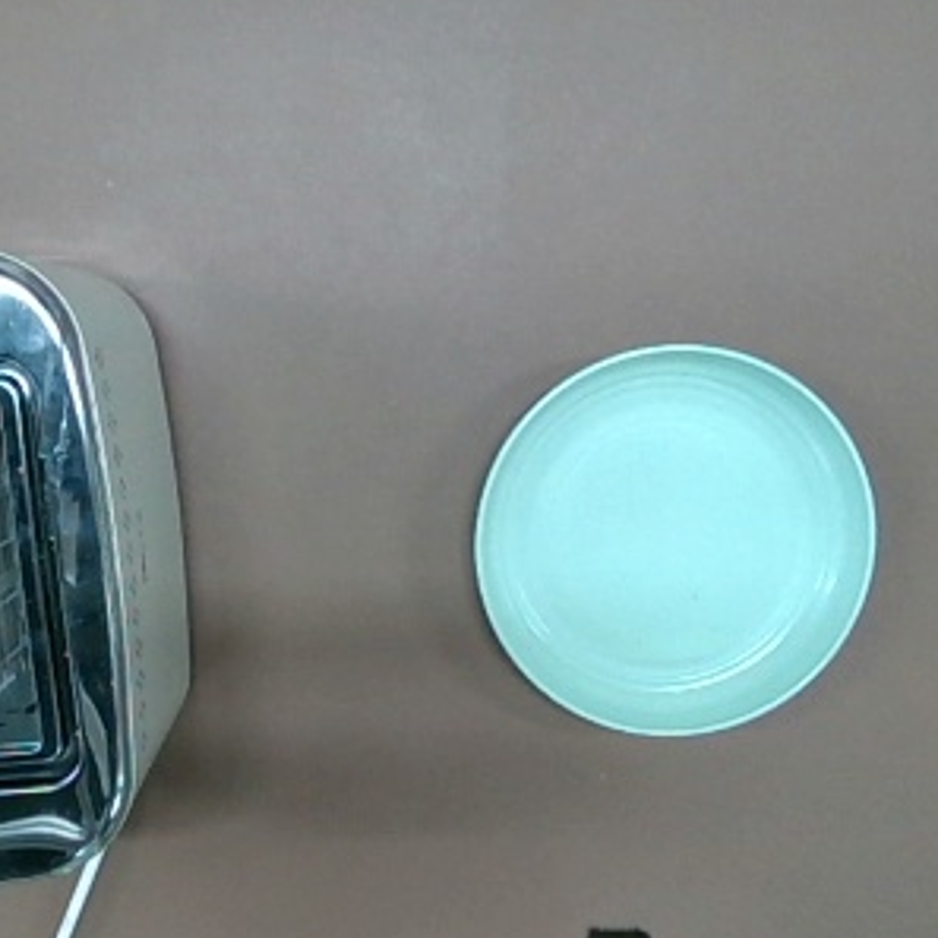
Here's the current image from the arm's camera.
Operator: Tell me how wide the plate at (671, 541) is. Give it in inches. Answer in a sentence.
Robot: The true width of the plate at (671, 541) is 7.8 inches.
